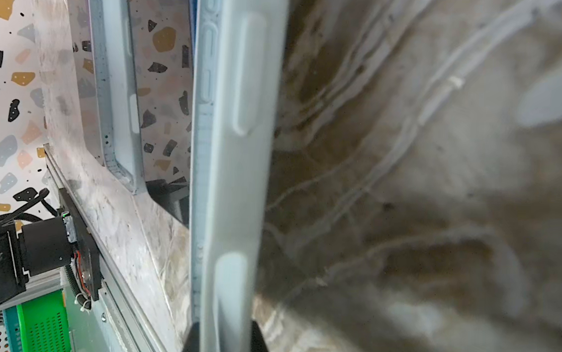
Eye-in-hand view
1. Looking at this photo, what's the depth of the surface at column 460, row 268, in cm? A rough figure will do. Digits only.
8
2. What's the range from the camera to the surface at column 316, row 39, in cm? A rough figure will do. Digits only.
9
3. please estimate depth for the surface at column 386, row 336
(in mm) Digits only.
96
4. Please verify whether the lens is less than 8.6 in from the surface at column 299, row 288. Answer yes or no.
Yes.
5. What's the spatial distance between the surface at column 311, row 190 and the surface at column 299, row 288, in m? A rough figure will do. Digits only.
0.03
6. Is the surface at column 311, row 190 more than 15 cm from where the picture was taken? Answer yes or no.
No.
